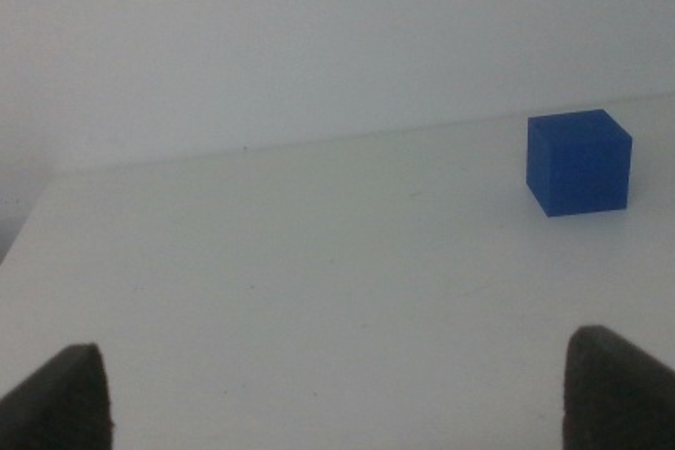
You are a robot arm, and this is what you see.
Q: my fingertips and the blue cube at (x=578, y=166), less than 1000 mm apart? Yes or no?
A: Yes.
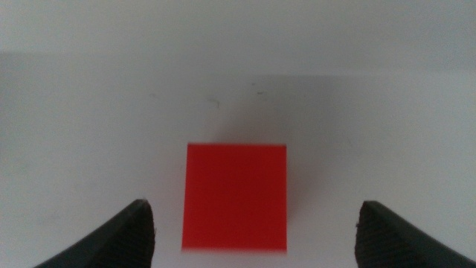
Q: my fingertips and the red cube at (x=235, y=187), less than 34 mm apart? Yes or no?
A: No.
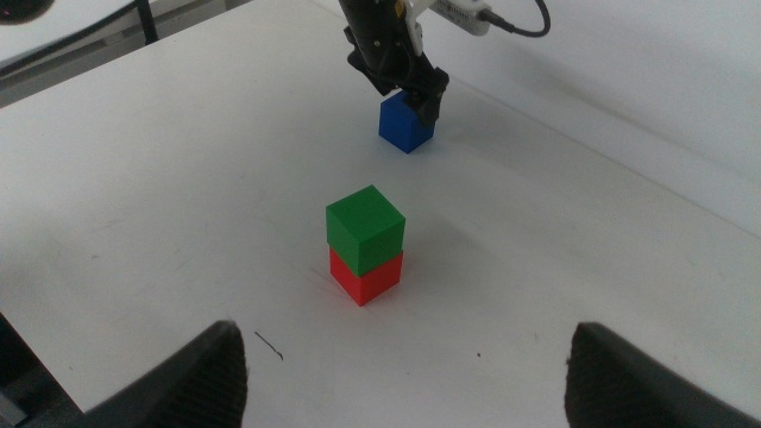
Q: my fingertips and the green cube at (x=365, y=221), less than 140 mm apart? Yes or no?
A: No.
